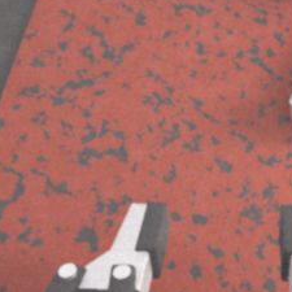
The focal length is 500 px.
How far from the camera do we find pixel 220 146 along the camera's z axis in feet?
0.71

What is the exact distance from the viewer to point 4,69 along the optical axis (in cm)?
22.3

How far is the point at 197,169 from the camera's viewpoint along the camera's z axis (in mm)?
209

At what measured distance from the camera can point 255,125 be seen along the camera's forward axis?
0.737 ft

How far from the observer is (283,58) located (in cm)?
24.8
